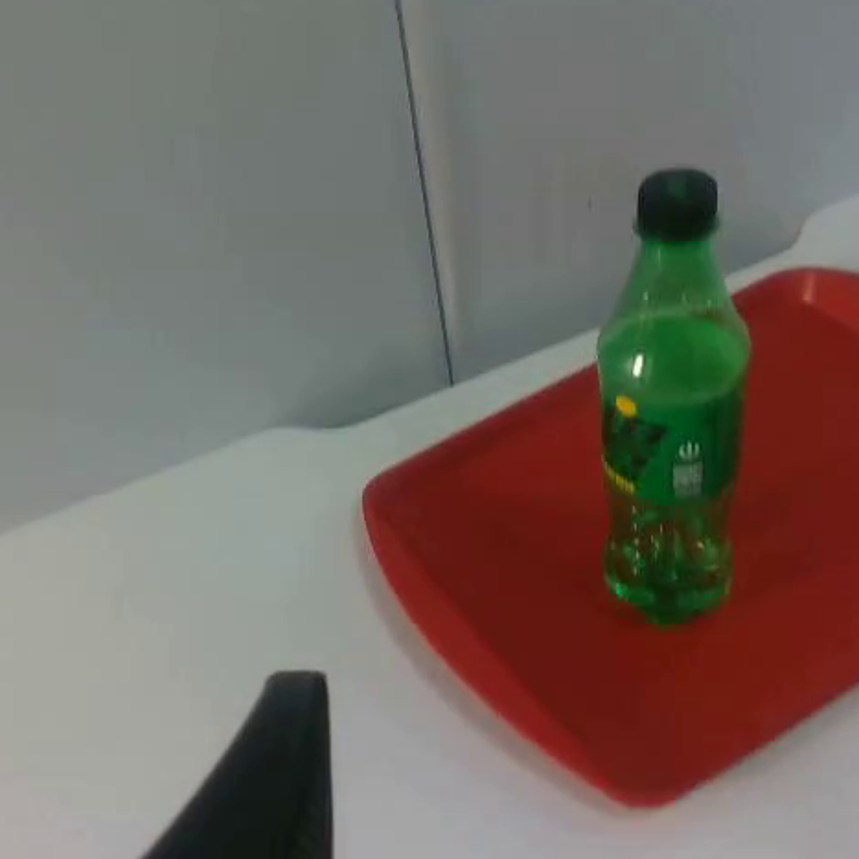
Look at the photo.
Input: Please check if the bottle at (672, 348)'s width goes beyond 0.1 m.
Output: No
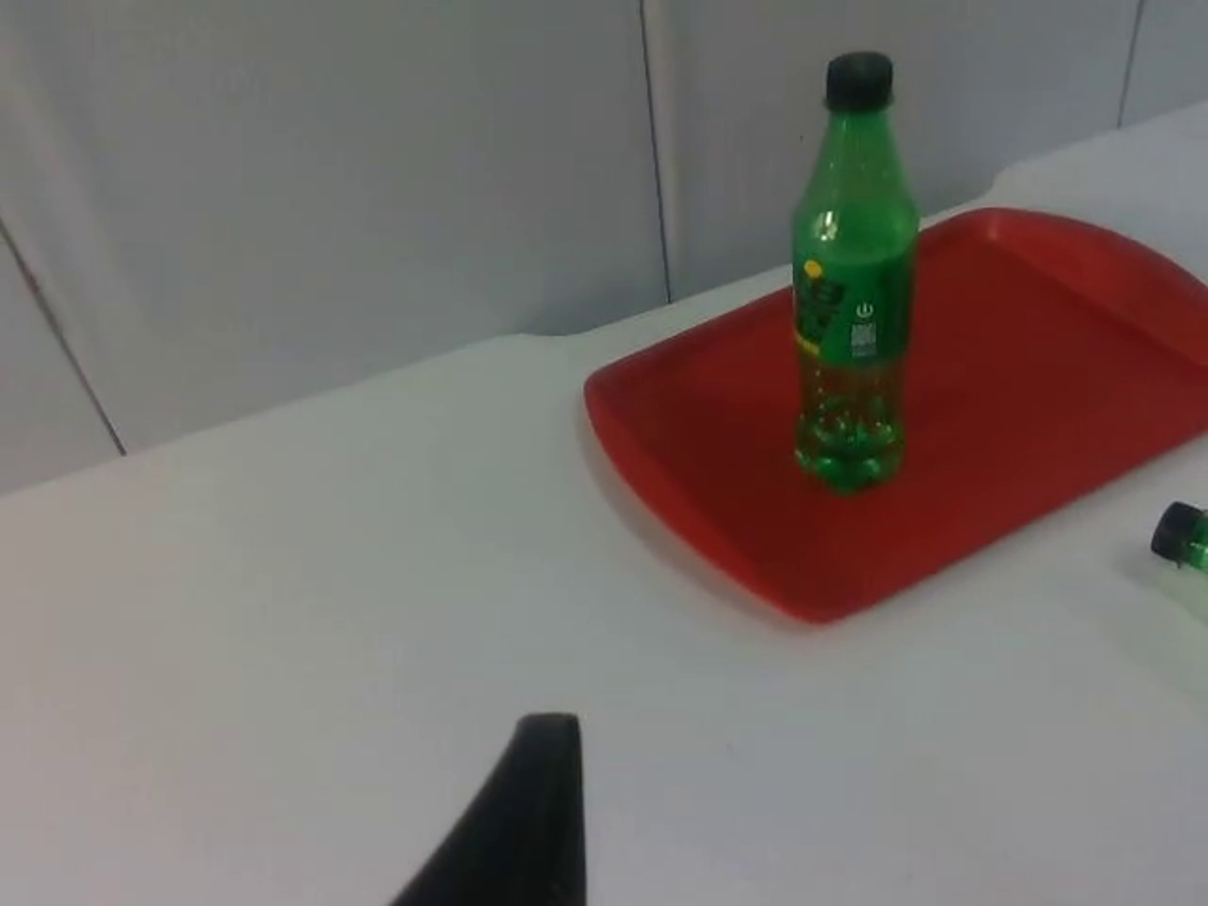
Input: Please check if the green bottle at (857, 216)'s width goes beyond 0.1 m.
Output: No
